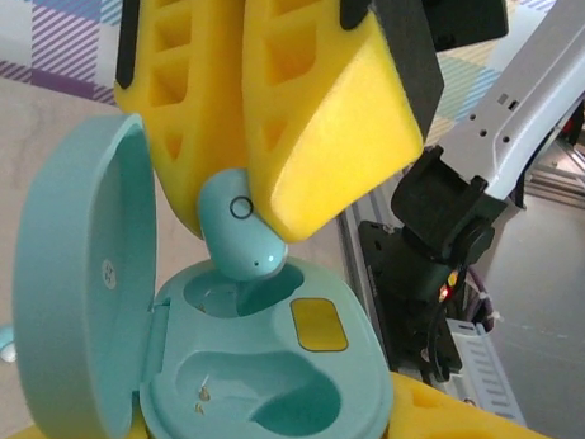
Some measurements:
Q: Which side edge of the image is the lid seen at (84, 282) not nearer to than the seated earbud seen at (248, 250), left or right?
A: Right.
Q: Consider two statements: the seated earbud seen at (248, 250) is to the right of the lid seen at (84, 282), and the seated earbud seen at (248, 250) is to the left of the lid seen at (84, 282). Which statement fails, the second claim or the first claim?
A: The second claim.
Q: For a time-of-flight sensor at the lens, would the seated earbud seen at (248, 250) or the lid seen at (84, 282) return its echo later? Answer the lid seen at (84, 282) or the seated earbud seen at (248, 250).
A: The seated earbud.
